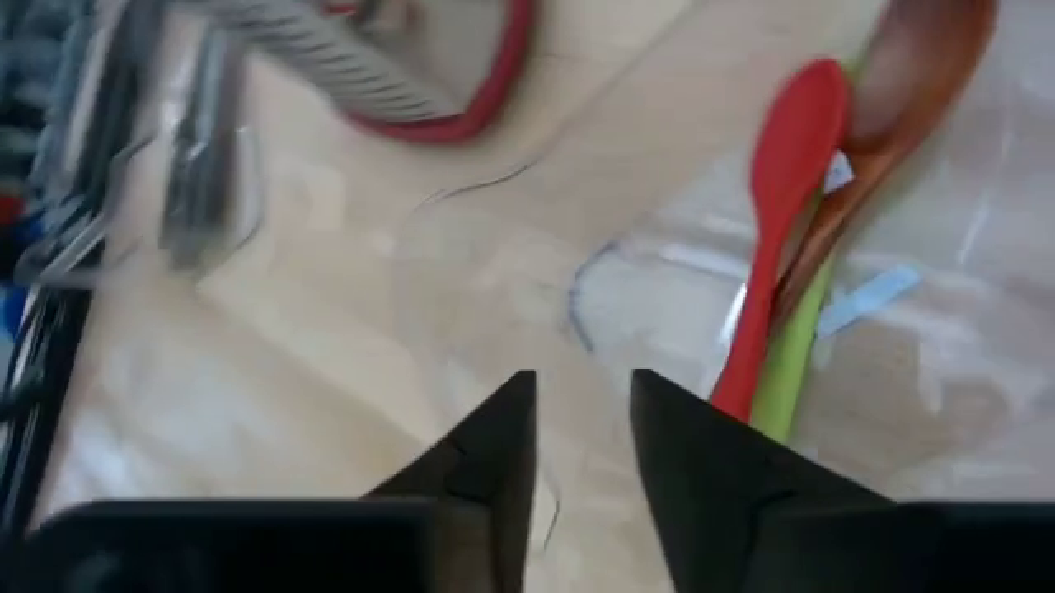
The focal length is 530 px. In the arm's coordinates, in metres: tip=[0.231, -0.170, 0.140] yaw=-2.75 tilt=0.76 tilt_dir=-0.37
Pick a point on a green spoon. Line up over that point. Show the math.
Green spoon: at (788, 371)
Going straight down, the gripper lands at: (728, 381)
Error right in the image ≈ 0.018 m
Error up in the image ≈ 0.004 m
Image right, in the arm's axes = (cos(yaw), sin(yaw)) = (cos(-2.75), sin(-2.75)) = (-0.924, -0.382)
Image up, in the arm's axes = (-sin(yaw), cos(yaw)) = (0.382, -0.924)
Move = error right × image right + error up × image up = 0.018 × (-0.924, -0.382) + 0.004 × (0.382, -0.924) = (-0.015, -0.011) m
New position = tip + move = (0.231, -0.170) + (-0.015, -0.011) = (0.216, -0.181) m
Distance to move = √((-0.015)² + (-0.011)²) = 0.019 m
Lined up to begin with (within 0.02 m)? 0.019 < 0.02, so yes
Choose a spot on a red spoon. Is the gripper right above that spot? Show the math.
Red spoon: at (788, 214)
Going straight down, the gripper lands at: (728, 381)
Error right in the image ≈ 0.025 m
Error up in the image ≈ 0.062 m
Image right, in the arm's axes = (cos(yaw), sin(yaw)) = (cos(-2.75), sin(-2.75)) = (-0.924, -0.382)
Image up, in the arm's axes = (-sin(yaw), cos(yaw)) = (0.382, -0.924)
Move = error right × image right + error up × image up = 0.025 × (-0.924, -0.382) + 0.062 × (0.382, -0.924) = (0.001, -0.067) m
New position = tip + move = (0.231, -0.170) + (0.001, -0.067) = (0.232, -0.237) m
Distance to move = √(0.001² + (-0.067)²) = 0.067 m
Lined up (within 0.02 m)? 0.067 ≥ 0.02, so no
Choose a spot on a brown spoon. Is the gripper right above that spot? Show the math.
Brown spoon: at (900, 99)
Going straight down, the gripper lands at: (728, 381)
Error right in the image ≈ 0.063 m
Error up in the image ≈ 0.098 m
Image right, in the arm's axes = (cos(yaw), sin(yaw)) = (cos(-2.75), sin(-2.75)) = (-0.924, -0.382)
Image up, in the arm's axes = (-sin(yaw), cos(yaw)) = (0.382, -0.924)
Move = error right × image right + error up × image up = 0.063 × (-0.924, -0.382) + 0.098 × (0.382, -0.924) = (-0.021, -0.115) m
New position = tip + move = (0.231, -0.170) + (-0.021, -0.115) = (0.210, -0.285) m
Distance to move = √((-0.021)² + (-0.115)²) = 0.117 m
Lined up (within 0.02 m)? 0.117 ≥ 0.02, so no
